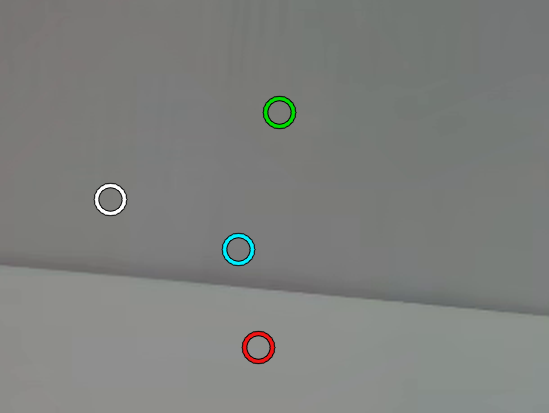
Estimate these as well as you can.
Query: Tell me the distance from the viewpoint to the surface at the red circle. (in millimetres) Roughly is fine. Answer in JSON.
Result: {"answer_mm": 430}
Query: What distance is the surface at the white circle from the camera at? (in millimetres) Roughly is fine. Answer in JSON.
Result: {"answer_mm": 469}
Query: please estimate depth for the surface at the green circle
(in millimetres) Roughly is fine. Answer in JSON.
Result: {"answer_mm": 457}
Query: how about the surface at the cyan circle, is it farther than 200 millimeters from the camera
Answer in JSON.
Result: {"answer": true}
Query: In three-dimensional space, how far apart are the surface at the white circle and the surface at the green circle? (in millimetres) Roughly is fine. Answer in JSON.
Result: {"answer_mm": 81}
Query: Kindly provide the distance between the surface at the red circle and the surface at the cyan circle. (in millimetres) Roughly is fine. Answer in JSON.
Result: {"answer_mm": 61}
